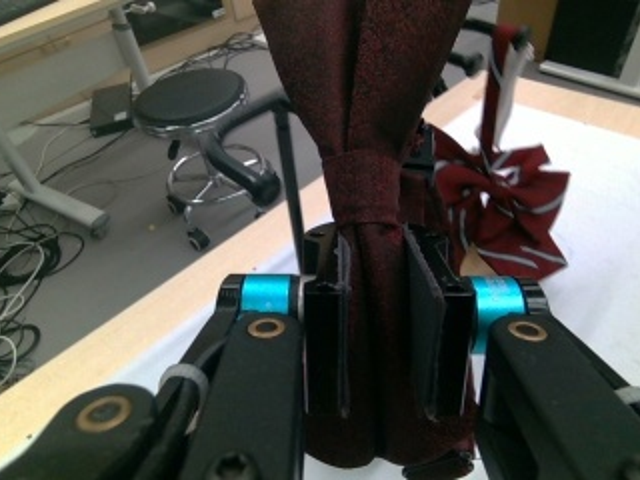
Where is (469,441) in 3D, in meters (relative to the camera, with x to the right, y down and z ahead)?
(0.033, 0.045, 0.095)

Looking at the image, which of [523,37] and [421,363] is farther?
[523,37]

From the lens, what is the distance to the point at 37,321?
1234 mm

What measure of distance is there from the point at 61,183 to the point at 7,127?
309mm

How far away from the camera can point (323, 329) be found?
7.8cm

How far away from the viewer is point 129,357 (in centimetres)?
35.7

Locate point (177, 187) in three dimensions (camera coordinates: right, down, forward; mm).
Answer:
(-496, -184, 1522)

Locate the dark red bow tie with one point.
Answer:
(371,201)

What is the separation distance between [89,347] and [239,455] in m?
0.383

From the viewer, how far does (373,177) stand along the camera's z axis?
0.083 meters

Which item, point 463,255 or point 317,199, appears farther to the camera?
point 317,199

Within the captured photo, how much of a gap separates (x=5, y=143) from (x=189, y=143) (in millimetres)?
578

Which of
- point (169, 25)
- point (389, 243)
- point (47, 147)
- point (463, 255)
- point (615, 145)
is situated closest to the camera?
point (389, 243)

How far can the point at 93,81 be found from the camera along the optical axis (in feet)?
5.377

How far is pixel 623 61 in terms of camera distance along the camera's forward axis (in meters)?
1.742

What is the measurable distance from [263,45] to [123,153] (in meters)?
1.111

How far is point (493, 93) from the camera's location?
26.4cm

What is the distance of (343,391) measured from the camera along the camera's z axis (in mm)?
82
